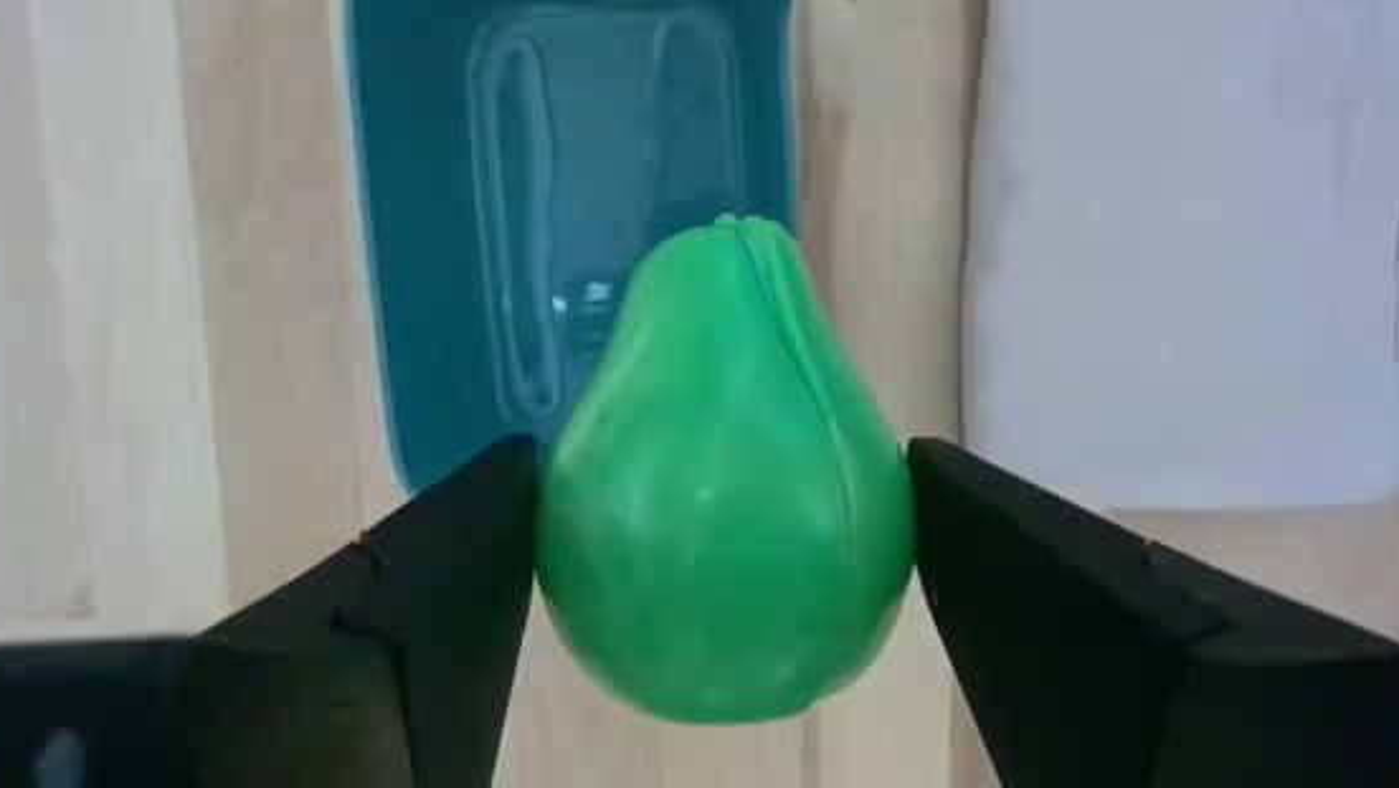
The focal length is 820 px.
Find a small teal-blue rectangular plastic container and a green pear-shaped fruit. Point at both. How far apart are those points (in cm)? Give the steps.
Small teal-blue rectangular plastic container: pixel (571, 51), depth ≈ 23.7 cm
Green pear-shaped fruit: pixel (723, 538), depth ≈ 8.9 cm
Difference in the image plane ≈ 11.0 cm
Depth difference = 23.7 - 8.9 = 14.8 cm
Total distance = √(difference in the image plane² + depth difference²) = √(11.0² + 14.8²) = 18.4 cm
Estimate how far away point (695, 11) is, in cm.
23.3
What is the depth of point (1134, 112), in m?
0.23
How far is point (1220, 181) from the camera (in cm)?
22.8
